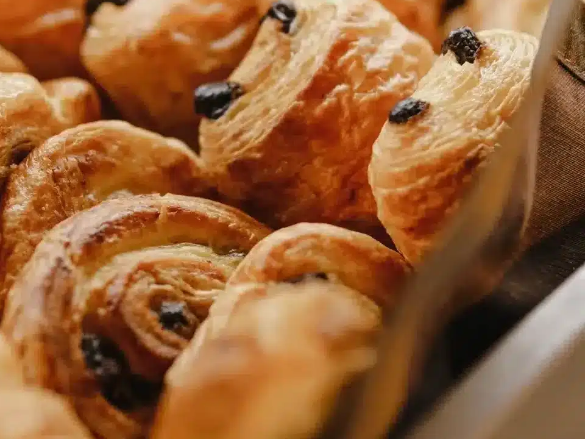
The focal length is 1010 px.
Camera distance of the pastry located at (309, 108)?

I'd estimate 23.5 centimeters.

